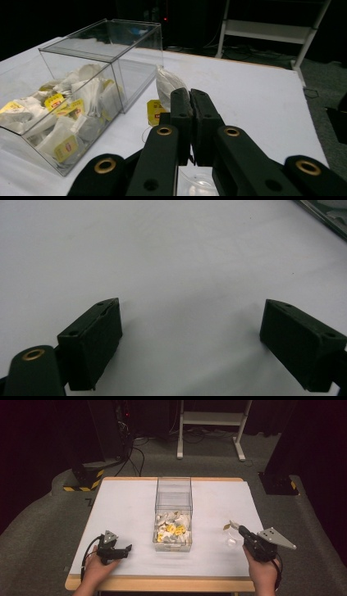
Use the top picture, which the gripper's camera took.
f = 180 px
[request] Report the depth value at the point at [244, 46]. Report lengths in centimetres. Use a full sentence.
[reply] The estimated depth of the point at [244, 46] from the camera is 215.3 centimetres.
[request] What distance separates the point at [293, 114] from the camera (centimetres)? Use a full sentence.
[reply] The depth of the point at [293, 114] is 32.6 centimetres.
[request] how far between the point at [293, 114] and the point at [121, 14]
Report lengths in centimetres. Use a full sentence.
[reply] The distance of the point at [293, 114] from the point at [121, 14] is about 151.7 centimetres.
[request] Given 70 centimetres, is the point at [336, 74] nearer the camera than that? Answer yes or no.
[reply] no
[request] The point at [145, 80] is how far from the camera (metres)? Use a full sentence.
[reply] The camera sees the point at [145, 80] at a depth of 0.383 metres.
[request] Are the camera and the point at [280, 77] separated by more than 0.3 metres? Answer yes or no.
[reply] yes
